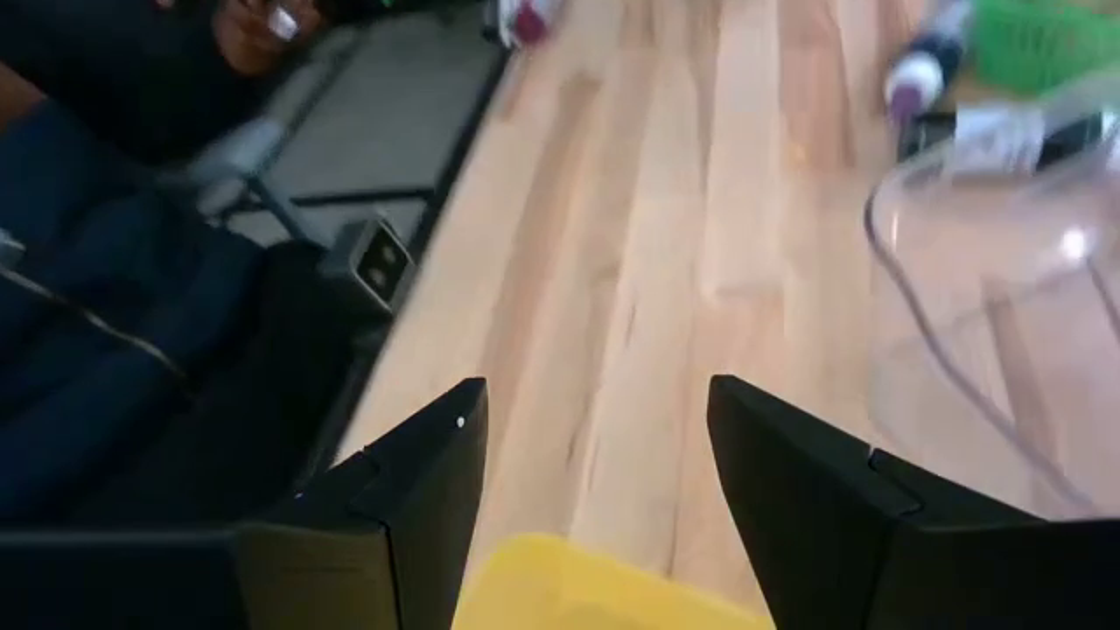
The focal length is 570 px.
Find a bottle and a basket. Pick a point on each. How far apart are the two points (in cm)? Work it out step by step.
Bottle: pixel (928, 69), depth ≈ 32.7 cm
Basket: pixel (1043, 41), depth ≈ 30.7 cm
Difference in the image plane ≈ 5.0 cm
Depth difference = 32.7 - 30.7 = 2.0 cm
Distance = sqrt(difference in the image plane^2 + depth difference^2) = sqrt(5.0^2 + 2.0^2) = 5.4 cm
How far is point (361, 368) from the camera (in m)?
0.35
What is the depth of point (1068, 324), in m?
0.25
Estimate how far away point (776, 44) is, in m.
0.43
